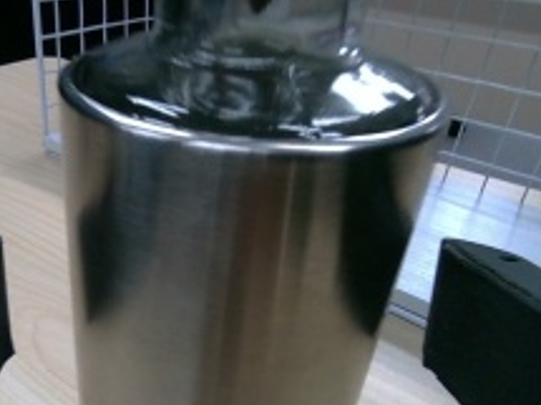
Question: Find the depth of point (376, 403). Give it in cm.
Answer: 24 cm

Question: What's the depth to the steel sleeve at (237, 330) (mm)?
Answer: 86 mm

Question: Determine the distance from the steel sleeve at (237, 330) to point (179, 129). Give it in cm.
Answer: 3 cm

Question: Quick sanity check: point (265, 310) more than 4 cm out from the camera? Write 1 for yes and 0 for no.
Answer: 1

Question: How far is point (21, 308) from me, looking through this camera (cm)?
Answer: 26 cm

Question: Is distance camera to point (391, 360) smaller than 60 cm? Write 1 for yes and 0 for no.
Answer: 1

